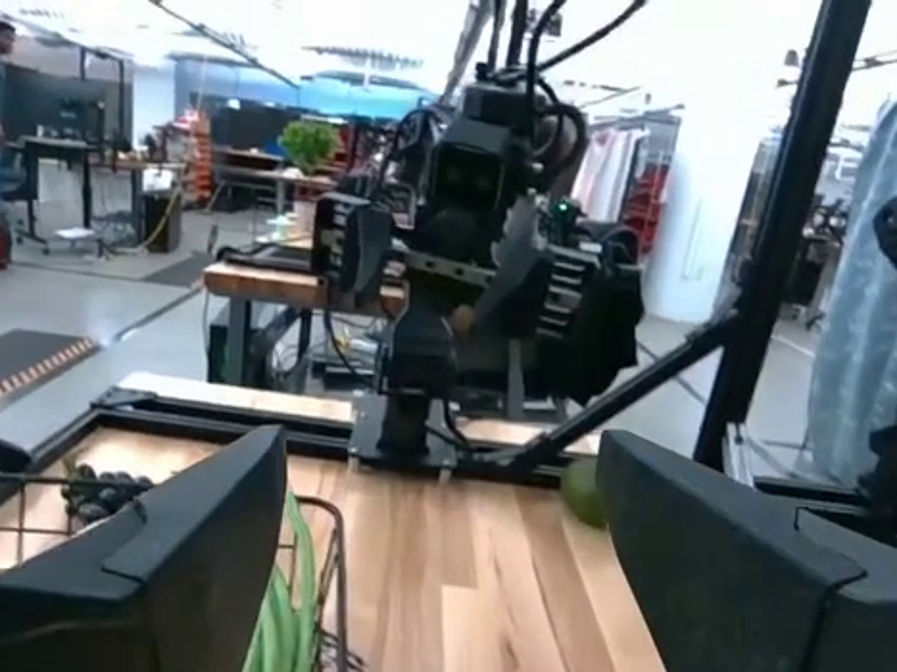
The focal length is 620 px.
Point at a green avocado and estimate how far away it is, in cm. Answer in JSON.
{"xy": [579, 482], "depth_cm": 69.4}
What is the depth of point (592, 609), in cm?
54.8
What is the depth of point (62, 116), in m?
5.00
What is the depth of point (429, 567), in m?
0.57
